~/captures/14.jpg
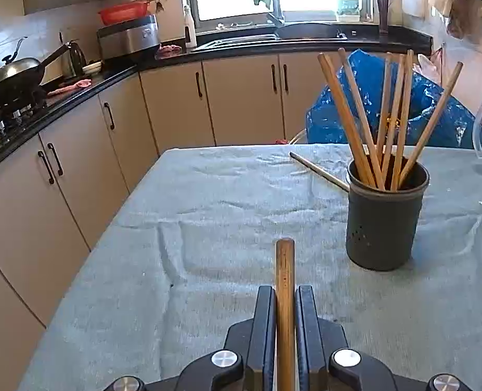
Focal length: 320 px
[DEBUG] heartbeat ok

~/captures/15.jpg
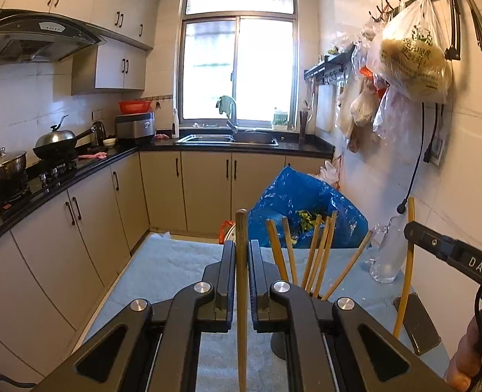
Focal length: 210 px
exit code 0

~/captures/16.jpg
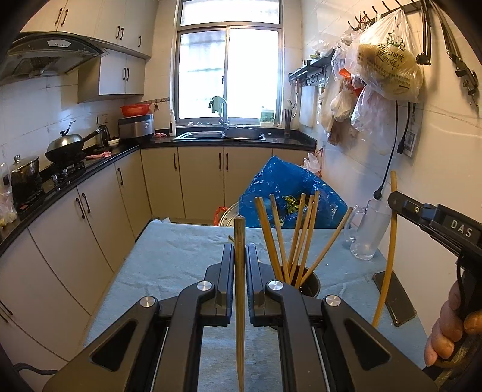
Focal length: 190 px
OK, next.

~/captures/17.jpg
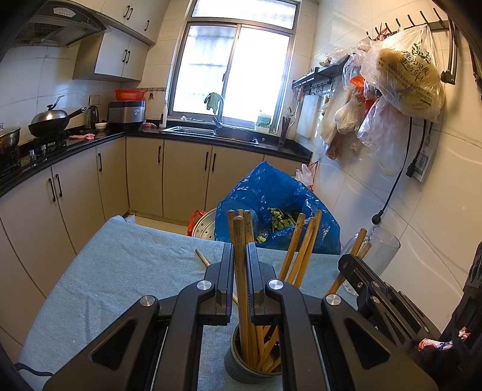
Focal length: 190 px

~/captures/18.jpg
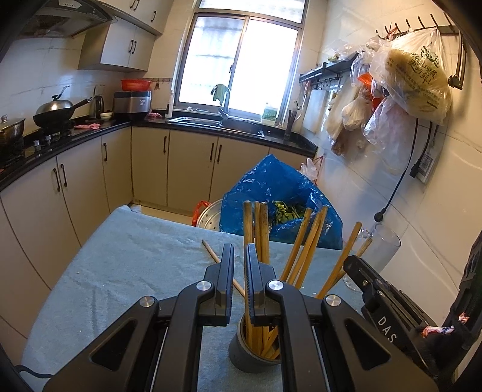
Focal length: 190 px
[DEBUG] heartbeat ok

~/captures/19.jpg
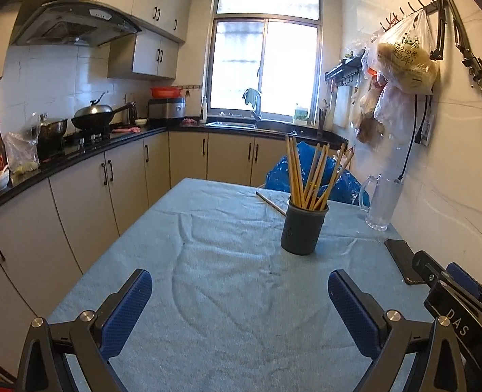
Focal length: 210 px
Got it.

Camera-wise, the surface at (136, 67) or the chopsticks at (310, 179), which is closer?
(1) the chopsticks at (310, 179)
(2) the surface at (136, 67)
1
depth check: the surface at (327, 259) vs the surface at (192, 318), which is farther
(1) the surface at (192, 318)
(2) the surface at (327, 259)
2
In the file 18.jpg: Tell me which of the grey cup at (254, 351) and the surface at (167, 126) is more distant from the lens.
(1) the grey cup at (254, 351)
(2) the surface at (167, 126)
2
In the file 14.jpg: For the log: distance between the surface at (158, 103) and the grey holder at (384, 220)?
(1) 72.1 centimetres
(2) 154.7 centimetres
2
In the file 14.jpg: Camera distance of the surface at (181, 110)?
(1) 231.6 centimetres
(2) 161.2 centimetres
2
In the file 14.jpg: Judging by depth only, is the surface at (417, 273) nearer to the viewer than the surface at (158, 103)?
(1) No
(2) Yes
2
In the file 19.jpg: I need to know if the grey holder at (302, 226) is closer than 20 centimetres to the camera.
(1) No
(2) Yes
1
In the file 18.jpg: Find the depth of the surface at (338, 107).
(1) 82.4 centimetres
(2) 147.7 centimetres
1
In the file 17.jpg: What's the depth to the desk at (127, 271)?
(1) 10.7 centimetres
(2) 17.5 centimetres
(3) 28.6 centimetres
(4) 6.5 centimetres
3
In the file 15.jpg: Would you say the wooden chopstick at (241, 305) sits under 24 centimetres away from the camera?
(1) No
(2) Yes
2
